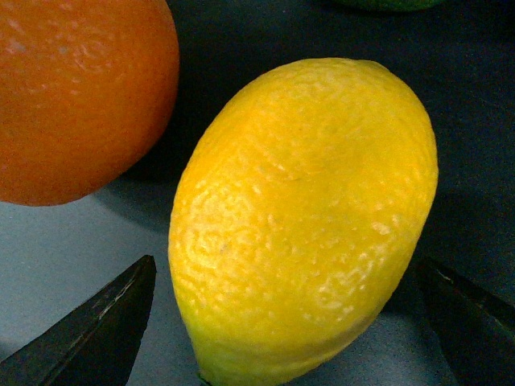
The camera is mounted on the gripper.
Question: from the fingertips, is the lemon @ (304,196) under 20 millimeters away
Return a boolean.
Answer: False

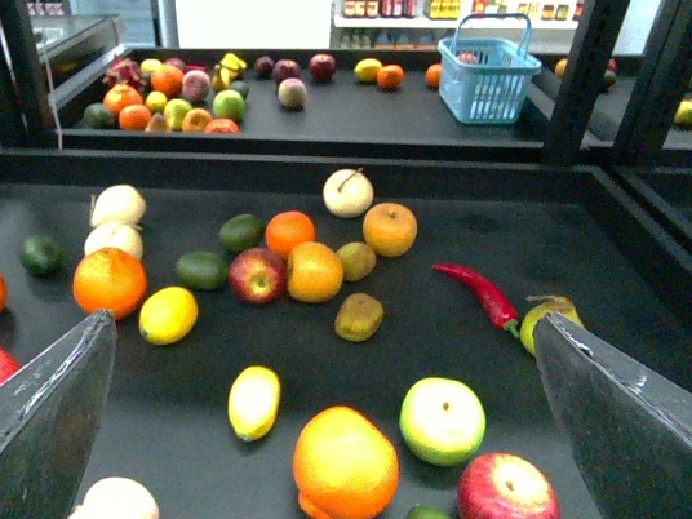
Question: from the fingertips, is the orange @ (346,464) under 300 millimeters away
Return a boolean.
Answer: False

